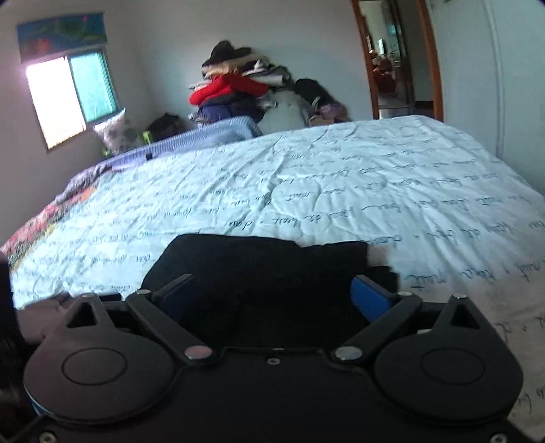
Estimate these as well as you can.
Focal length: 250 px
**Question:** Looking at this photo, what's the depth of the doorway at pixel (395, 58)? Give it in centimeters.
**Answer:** 316.8cm or so.

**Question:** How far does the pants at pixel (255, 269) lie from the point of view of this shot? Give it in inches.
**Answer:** Maybe 9.2in.

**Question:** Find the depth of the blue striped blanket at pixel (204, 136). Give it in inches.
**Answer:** It's roughly 51.4in from the lens.

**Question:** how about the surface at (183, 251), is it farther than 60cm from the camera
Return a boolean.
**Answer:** false

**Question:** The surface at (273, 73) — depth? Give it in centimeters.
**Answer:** Roughly 206.0cm from the viewpoint.

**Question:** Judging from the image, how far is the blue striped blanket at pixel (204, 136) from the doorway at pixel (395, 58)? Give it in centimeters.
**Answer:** Approximately 374.4cm.

